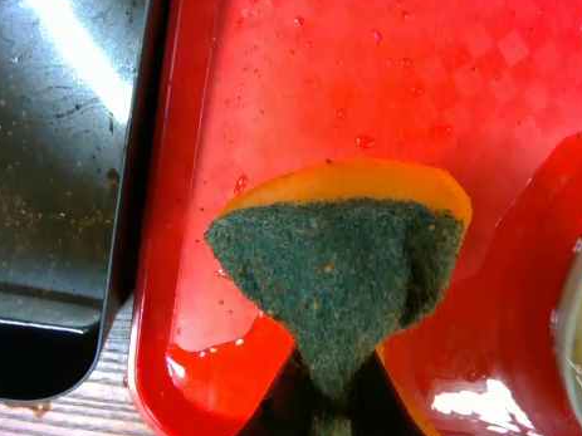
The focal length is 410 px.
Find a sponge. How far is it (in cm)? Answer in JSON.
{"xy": [336, 240], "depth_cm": 7.3}
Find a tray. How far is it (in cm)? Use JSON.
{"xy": [542, 89], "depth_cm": 18.7}
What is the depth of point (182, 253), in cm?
18.0
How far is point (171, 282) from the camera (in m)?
0.18
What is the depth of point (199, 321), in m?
0.19
